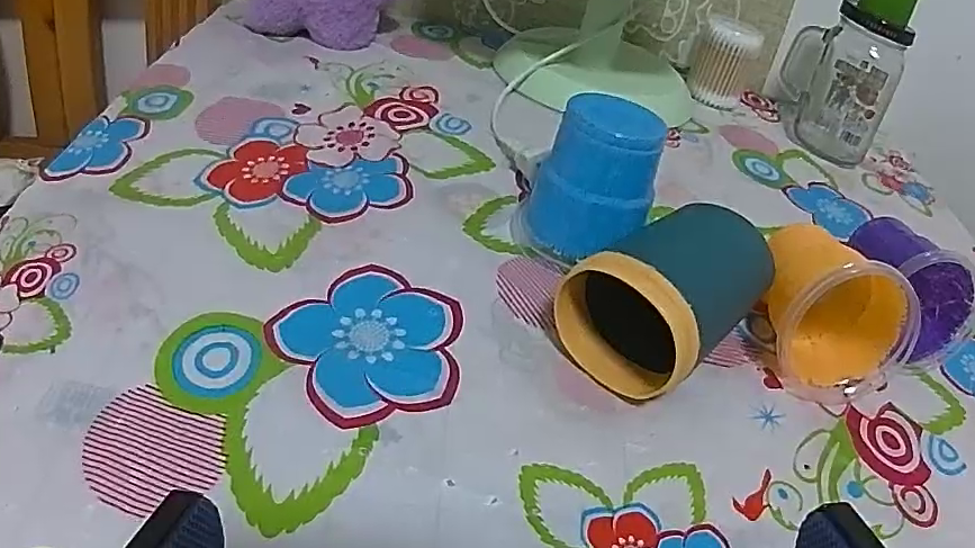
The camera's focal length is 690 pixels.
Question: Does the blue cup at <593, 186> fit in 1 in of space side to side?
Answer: No.

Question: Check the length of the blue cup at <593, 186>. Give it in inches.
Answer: Roughly 3.5 in.

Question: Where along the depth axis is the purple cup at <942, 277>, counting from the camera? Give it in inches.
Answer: 13.7 in from the camera.

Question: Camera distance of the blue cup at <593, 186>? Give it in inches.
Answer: 13.2 in, roughly.

